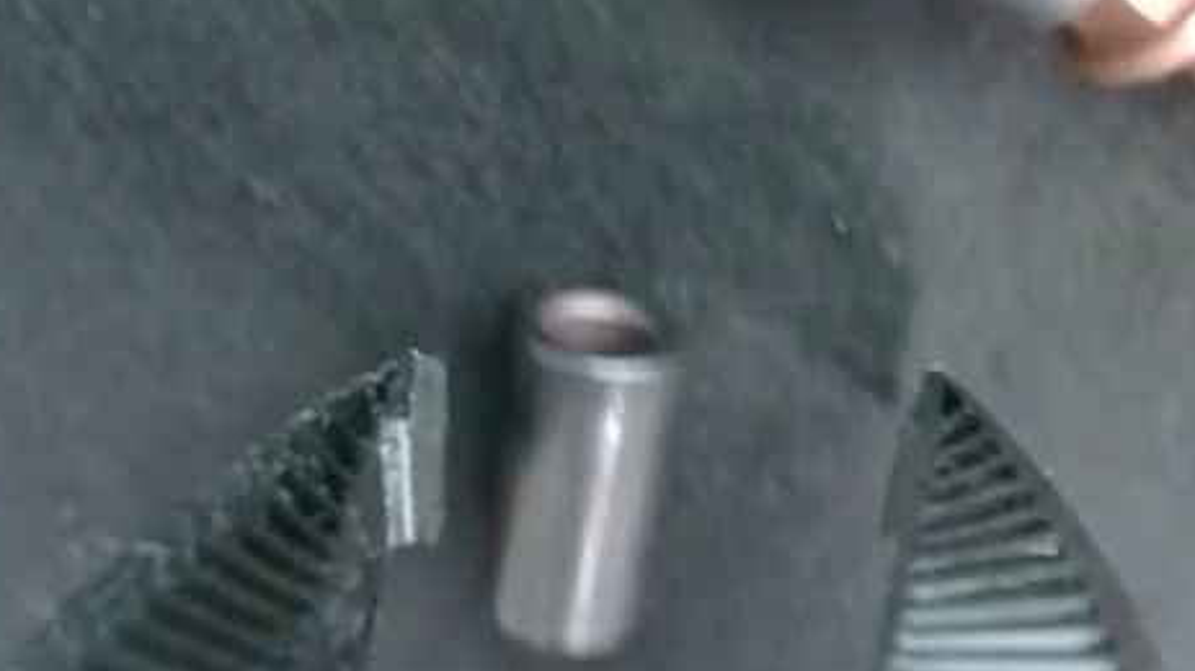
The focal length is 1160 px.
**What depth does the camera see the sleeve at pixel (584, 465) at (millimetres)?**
121mm

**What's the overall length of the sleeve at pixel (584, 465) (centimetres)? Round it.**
4cm

